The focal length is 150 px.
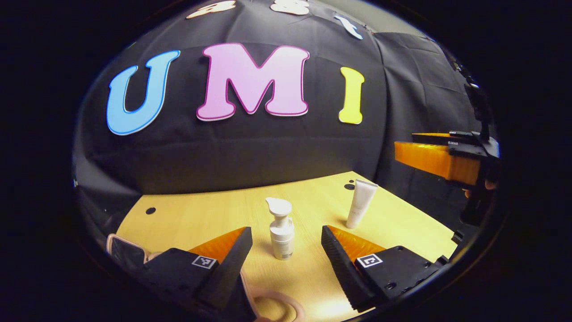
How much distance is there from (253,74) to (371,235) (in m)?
0.641

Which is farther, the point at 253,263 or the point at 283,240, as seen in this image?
the point at 253,263

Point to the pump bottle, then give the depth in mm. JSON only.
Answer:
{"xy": [282, 232], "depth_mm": 213}

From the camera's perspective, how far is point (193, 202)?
46.1 centimetres

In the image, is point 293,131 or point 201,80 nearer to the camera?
point 201,80

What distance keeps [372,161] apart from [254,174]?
2.144 ft

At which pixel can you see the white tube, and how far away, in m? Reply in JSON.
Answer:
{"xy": [361, 203], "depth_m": 0.306}

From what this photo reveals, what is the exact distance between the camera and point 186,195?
0.489 metres

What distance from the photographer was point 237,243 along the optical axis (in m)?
0.100

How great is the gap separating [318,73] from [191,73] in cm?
43.6

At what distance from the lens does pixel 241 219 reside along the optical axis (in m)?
0.409

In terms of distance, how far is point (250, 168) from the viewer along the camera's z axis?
1.689ft

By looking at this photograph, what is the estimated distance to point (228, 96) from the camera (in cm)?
36.0

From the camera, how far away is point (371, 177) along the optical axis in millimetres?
825

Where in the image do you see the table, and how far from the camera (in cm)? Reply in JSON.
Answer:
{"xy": [201, 219], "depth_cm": 38.3}

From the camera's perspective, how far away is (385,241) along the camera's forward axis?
0.275 m

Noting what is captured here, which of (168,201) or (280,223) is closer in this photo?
(280,223)

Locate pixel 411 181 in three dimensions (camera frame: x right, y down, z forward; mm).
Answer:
(756, 120, 643)

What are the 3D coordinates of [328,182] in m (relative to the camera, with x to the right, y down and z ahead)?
(0.177, 0.090, 0.632)

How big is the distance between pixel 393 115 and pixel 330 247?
88.9 centimetres
